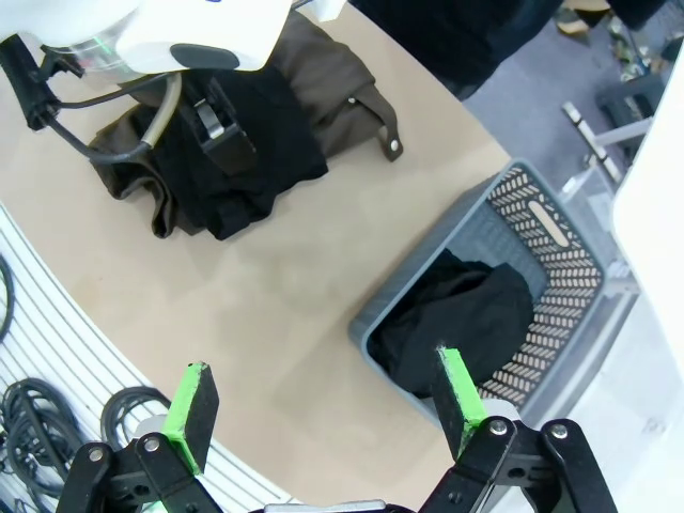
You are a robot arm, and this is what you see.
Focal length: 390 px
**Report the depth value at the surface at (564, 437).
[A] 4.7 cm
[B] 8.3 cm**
B

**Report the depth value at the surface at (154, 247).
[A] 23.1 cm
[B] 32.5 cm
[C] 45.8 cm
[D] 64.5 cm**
C

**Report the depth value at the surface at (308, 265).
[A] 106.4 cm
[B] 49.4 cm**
B

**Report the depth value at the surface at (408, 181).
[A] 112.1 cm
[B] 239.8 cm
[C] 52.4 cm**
C

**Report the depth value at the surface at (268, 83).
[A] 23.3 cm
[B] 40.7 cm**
B

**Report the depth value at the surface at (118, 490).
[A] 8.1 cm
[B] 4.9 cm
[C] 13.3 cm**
A

